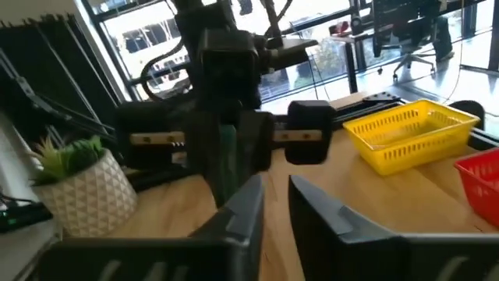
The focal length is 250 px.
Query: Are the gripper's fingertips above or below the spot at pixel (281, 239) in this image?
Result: above
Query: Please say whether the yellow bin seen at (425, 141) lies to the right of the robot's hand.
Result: yep
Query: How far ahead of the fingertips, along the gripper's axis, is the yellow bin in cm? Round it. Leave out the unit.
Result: 24
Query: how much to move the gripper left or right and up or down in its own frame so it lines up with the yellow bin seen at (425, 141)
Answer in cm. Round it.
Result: 23 right, 7 down
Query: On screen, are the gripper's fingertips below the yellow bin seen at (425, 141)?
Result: yep
